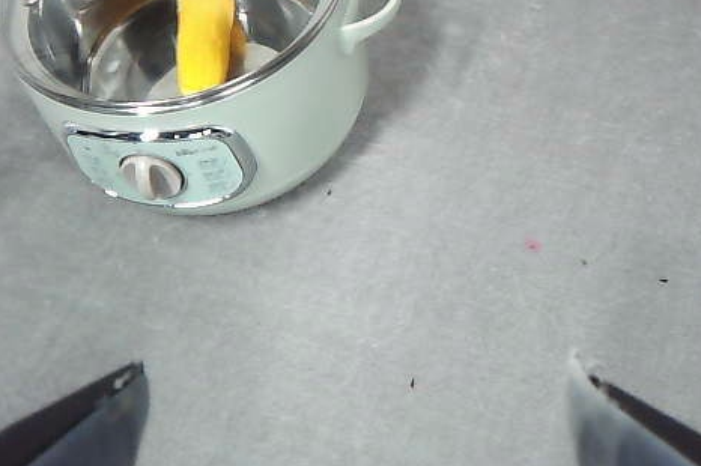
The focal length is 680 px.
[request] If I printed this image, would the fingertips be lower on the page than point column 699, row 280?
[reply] Yes.
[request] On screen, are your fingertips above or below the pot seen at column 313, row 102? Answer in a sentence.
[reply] In the image, the fingertips are below the pot seen at column 313, row 102.
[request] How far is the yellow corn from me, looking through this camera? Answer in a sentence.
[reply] The distance between the lens and the yellow corn is 49.8 centimeters.
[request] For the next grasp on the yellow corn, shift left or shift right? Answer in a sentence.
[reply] Relative to my fingers, the yellow corn is on my left.
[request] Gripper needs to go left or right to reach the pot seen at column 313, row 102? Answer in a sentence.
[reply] Horizontally, the pot is offset from the gripper to the left.
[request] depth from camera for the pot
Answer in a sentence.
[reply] From the viewpoint of this photo, the pot is 44.4 centimeters away.
